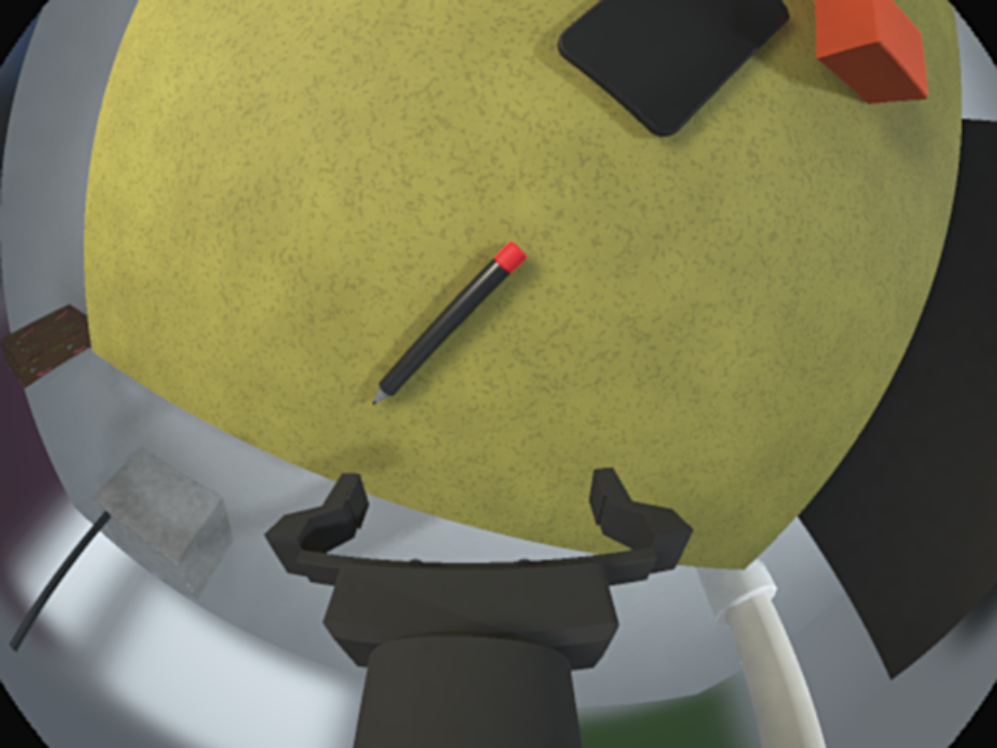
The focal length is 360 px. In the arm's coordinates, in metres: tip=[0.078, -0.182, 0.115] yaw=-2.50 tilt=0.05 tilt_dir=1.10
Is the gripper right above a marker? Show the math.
Marker: pixel (450, 320)
Spot straight below the gripper: (485, 407)
Gap right in the picture ≈ -0.015 m
Gap up in the picture ≈ 0.059 m
Picture right, in the arm's axes = (cos(yaw), sin(yaw)) = (cos(-2.50), sin(-2.50)) = (-0.801, -0.598)
Picture up, in the arm's axes = (-sin(yaw), cos(yaw)) = (0.598, -0.801)
Move = gap right × picture right + gap up × picture up = -0.015 × (-0.801, -0.598) + 0.059 × (0.598, -0.801) = (0.047, -0.038) m
New position = tip + move = (0.078, -0.182) + (0.047, -0.038) = (0.125, -0.220) m
Length of the move = √(0.047² + (-0.038)²) = 0.060 m
Lined up (within 0.02 m)? 0.060 ≥ 0.02, so no
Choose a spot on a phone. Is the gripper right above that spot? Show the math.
Phone: pixel (667, 52)
Spot straight below the gripper: (485, 407)
Gap right in the picture ≈ 0.097 m
Gap up in the picture ≈ 0.206 m
Picture right, in the arm's axes = (cos(yaw), sin(yaw)) = (cos(-2.50), sin(-2.50)) = (-0.801, -0.598)
Picture up, in the arm's axes = (-sin(yaw), cos(yaw)) = (0.598, -0.801)
Move = gap right × picture right + gap up × picture up = 0.097 × (-0.801, -0.598) + 0.206 × (0.598, -0.801) = (0.045, -0.223) m
New position = tip + move = (0.078, -0.182) + (0.045, -0.223) = (0.123, -0.405) m
Length of the move = √(0.045² + (-0.223)²) = 0.227 m
Lined up (within 0.02 m)? 0.227 ≥ 0.02, so no
